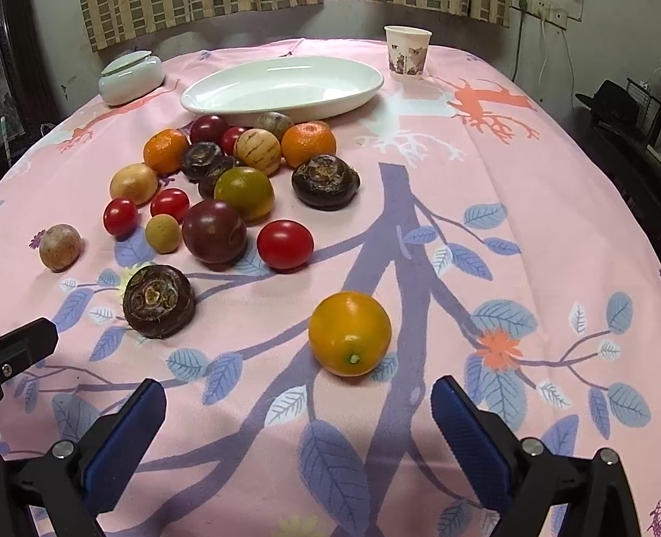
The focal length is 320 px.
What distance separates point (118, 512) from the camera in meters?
0.092

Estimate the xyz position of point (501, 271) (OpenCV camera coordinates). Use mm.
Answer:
(112, 0, 187)

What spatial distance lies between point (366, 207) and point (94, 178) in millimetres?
305

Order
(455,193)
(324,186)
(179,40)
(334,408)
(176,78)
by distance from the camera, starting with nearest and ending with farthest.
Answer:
(334,408) → (324,186) → (455,193) → (176,78) → (179,40)

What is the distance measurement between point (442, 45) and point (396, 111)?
90.8 centimetres

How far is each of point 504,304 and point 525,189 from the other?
13.3cm

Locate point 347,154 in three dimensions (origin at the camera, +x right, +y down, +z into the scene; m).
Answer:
(0.016, -0.104, 0.277)

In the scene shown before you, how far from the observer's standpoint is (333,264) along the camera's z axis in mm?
195

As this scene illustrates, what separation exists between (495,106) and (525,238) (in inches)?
10.05

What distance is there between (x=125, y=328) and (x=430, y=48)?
0.755 m

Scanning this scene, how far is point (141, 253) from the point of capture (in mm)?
206

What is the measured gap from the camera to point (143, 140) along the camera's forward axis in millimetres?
327

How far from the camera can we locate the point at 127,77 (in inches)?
16.63

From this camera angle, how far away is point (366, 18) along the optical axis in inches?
33.98

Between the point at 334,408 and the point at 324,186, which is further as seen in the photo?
the point at 324,186

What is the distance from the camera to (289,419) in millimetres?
134

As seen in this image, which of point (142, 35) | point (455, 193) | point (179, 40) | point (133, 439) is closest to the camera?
point (133, 439)

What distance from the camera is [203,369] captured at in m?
0.148

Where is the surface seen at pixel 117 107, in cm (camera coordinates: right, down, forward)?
(-39.7, -32.1, 45.8)

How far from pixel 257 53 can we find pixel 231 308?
617 millimetres

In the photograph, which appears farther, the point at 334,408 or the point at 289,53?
the point at 289,53

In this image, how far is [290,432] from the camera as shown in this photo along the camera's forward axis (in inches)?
5.10

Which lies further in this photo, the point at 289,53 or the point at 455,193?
the point at 289,53
